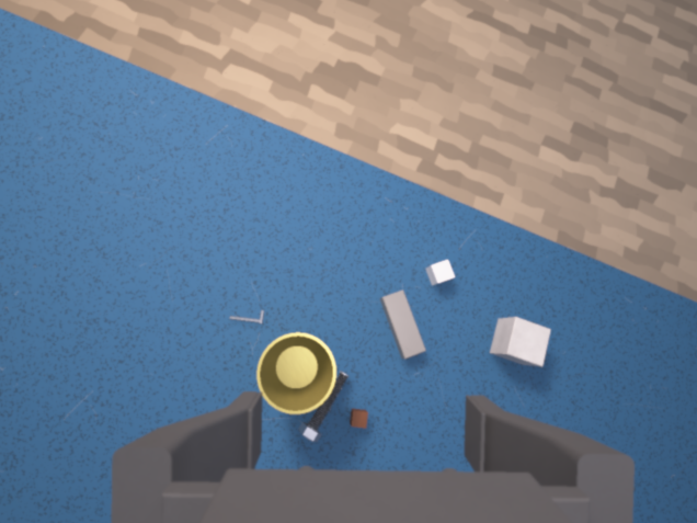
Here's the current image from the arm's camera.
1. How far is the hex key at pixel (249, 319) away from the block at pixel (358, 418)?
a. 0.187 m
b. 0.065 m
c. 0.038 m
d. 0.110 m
a. 0.187 m
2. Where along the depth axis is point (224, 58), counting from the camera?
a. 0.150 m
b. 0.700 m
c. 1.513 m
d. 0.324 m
c. 1.513 m
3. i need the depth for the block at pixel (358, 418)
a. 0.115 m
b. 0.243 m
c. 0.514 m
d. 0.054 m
c. 0.514 m
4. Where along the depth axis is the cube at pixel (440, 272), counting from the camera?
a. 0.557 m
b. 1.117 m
a. 0.557 m
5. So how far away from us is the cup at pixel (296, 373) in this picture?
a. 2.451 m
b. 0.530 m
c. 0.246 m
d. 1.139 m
b. 0.530 m
